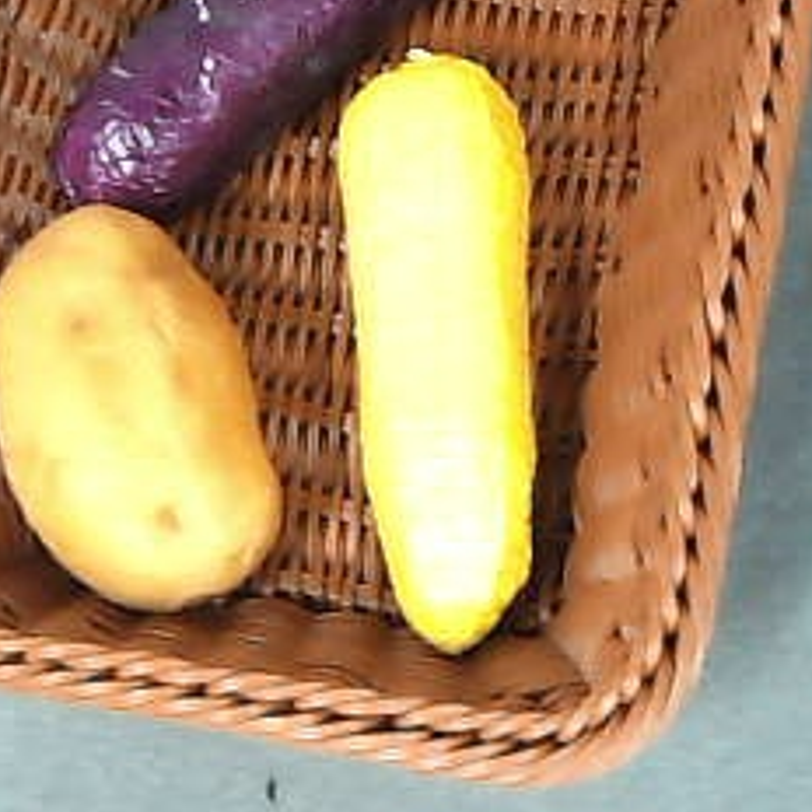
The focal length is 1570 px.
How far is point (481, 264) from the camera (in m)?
0.338
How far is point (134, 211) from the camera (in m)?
0.368
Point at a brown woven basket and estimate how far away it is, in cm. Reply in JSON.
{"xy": [642, 22], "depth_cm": 38.1}
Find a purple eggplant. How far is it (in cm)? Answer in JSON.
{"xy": [229, 64], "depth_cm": 35.6}
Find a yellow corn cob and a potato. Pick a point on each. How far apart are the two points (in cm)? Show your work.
Yellow corn cob: at (432, 162), depth ≈ 34.0 cm
Potato: at (134, 460), depth ≈ 33.3 cm
Difference across the image ≈ 9.1 cm
Depth difference = 34.0 − 33.3 = 0.7 cm
Straight-line distance = √(difference across the image² + depth difference²) = √(9.1² + 0.7²) = 9.1 cm
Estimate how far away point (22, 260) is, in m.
0.346
